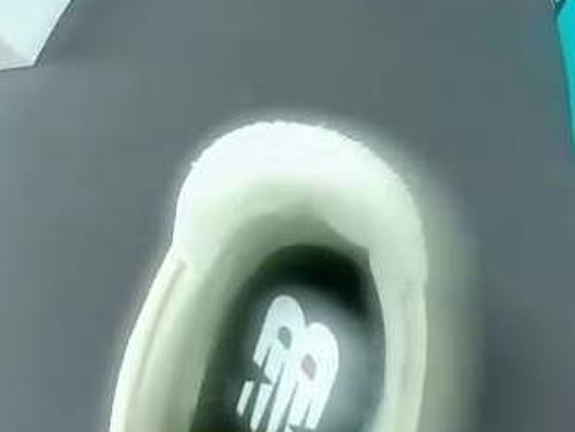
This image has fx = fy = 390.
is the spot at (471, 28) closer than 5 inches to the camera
no
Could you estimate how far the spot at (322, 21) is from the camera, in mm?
206 millimeters
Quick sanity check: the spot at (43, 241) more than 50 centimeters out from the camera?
no
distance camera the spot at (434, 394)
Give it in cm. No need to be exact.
15 centimeters
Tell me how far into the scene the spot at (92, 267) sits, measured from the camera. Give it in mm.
177 millimeters
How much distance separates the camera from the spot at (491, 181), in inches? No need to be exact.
7 inches
